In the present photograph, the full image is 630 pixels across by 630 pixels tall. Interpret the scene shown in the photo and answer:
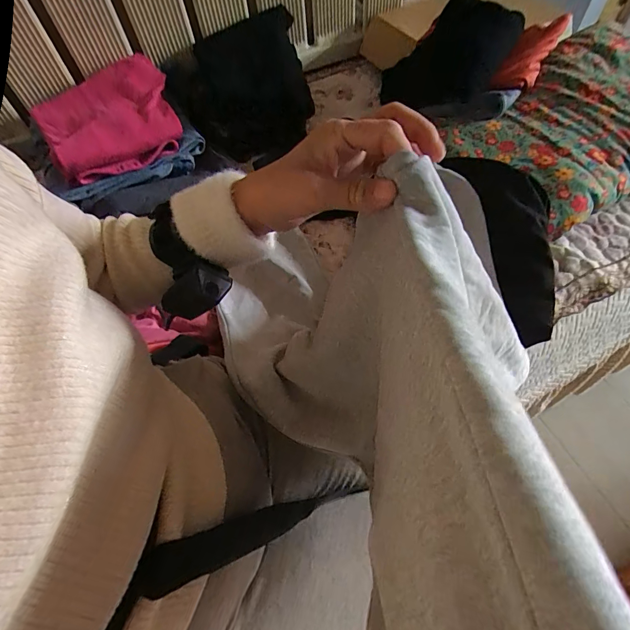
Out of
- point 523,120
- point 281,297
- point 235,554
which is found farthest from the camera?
point 523,120

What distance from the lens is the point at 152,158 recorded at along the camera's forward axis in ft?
2.109

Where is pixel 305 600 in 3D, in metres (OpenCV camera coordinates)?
(-0.009, 0.252, 0.330)

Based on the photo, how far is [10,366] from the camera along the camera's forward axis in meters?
0.180

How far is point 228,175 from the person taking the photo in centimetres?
28.2

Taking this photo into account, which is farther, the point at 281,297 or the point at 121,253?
the point at 281,297

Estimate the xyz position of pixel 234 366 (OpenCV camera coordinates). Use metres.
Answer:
(-0.093, 0.059, 0.430)

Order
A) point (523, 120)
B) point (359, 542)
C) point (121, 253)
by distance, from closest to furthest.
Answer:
point (121, 253) → point (359, 542) → point (523, 120)

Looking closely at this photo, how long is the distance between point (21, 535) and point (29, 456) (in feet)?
0.099

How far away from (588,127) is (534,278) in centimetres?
30.3

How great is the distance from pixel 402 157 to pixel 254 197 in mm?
103

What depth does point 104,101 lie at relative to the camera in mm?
674

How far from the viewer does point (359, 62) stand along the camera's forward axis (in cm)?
88.5

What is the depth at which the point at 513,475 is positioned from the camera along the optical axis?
111mm

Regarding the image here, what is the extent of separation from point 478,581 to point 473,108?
0.763 m

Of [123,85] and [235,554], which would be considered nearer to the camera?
[235,554]

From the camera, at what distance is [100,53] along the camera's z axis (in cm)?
71.1

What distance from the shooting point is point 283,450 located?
0.412 metres

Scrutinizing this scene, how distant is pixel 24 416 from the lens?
0.557 ft

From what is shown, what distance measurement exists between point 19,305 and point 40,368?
39mm

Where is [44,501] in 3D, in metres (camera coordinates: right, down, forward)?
(-0.113, 0.078, 0.156)

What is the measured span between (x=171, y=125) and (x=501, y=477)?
0.708m
